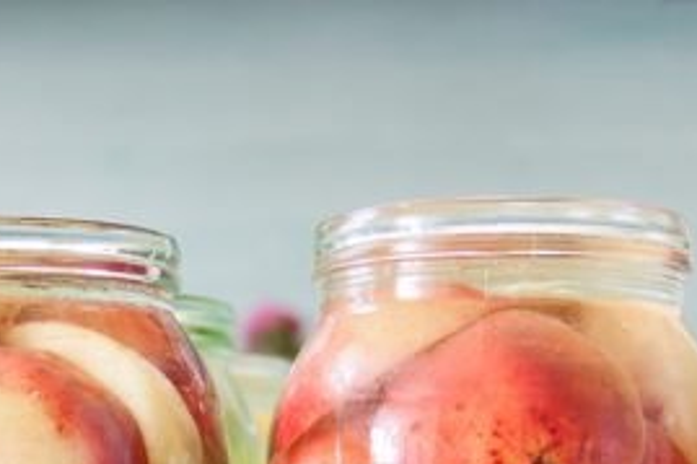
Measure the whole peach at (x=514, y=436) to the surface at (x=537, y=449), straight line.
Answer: Straight line: 6mm.
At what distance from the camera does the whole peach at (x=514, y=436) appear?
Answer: 772mm.
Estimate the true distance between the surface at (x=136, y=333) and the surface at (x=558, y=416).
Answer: Estimated: 119mm.
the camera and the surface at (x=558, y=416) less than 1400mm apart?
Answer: Yes
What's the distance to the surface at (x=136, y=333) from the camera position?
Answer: I'd say 829mm.
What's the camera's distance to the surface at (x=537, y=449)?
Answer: I'd estimate 771mm.
